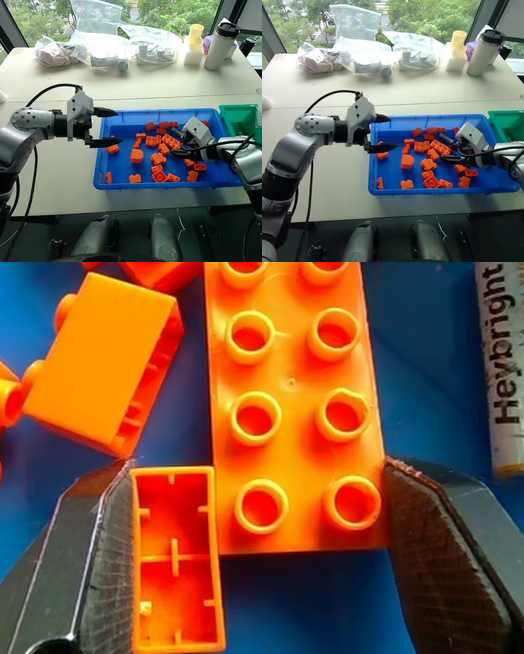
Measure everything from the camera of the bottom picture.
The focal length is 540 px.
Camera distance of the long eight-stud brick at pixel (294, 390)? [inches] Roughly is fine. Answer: Depth: 4 in.
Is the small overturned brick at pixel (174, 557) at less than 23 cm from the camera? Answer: yes
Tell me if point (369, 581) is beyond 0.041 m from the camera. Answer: yes
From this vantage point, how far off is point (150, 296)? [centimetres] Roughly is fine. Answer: 10 cm.
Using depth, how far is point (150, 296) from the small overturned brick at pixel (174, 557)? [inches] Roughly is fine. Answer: They're about 2 in apart.
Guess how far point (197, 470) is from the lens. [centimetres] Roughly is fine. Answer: Looks like 9 cm.
